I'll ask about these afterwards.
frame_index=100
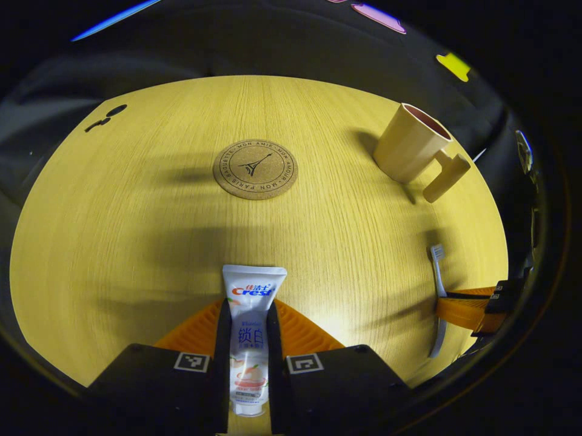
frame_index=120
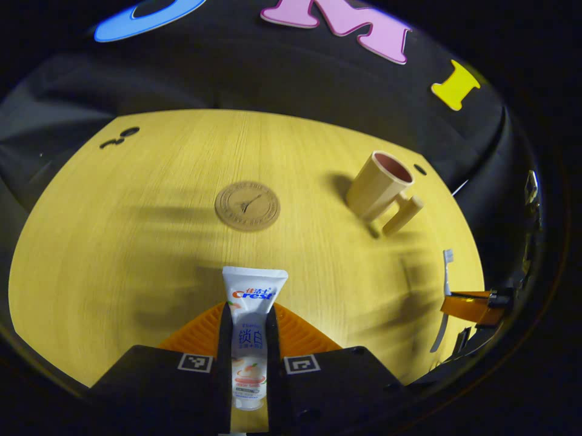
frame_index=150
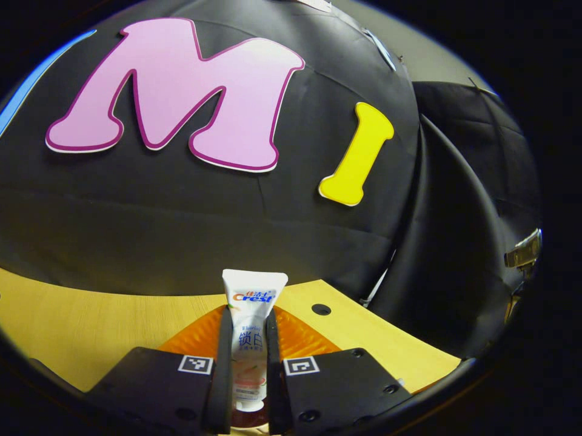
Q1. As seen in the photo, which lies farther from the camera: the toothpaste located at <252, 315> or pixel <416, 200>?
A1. pixel <416, 200>

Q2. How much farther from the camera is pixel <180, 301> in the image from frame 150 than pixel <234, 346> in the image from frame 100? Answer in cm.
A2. 23.4 cm

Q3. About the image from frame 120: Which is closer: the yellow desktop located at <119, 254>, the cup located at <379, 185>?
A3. the yellow desktop

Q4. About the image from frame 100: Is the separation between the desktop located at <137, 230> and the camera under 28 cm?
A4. yes

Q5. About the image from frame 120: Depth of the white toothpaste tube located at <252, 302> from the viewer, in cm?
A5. 11.4 cm

